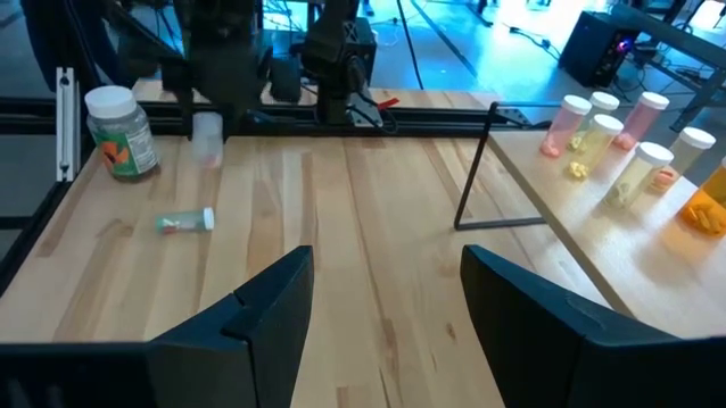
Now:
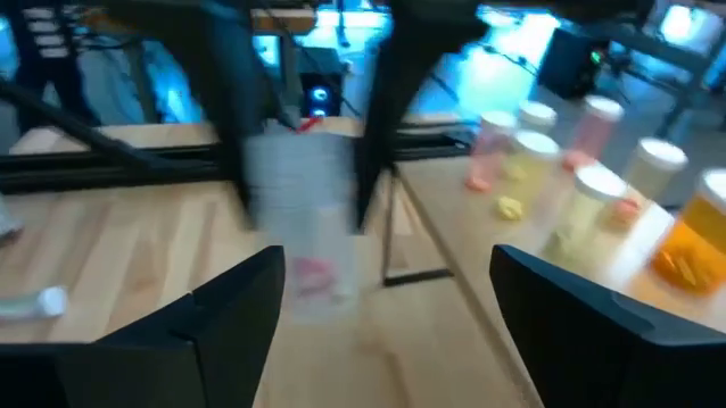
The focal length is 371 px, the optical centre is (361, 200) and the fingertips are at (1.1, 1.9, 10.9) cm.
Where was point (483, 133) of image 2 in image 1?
[562, 113]
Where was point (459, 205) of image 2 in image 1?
[539, 166]
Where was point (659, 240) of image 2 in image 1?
[686, 200]
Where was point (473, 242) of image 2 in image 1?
[552, 193]
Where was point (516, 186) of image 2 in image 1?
[580, 155]
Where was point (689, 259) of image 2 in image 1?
[706, 213]
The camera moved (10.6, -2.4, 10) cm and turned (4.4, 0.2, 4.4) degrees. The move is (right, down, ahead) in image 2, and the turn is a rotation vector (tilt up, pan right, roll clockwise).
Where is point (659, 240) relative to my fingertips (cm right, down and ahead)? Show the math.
Same point in image 1: (686, 200)
Lens distortion: small
With the camera's turn undone = (686, 200) rotated by (-4.4, -0.2, -4.4) degrees = (684, 204)
Parallax in y = 204 - 240 = -36 px
Pixels from centre = 204 - 200 = 4 px
Depth = (focal length * move down - pixels from centre * move ahead) / parallax = (371 * (-2.4) - 4 * 10) / (-36) = (-890.4 - 40) / (-36) = -930.4 / (-36) = 25.8 cm
Right of the camera: about 21.1 cm
Down from the camera: about 2.9 cm
Offset = (right, down, depth) - fingertips = (21.1, 2.9, 25.8) - (1.1, 1.9, 10.9) = (20.0, 1.0, 14.9) cm
If I closed now, would that point be between the fingertips? no
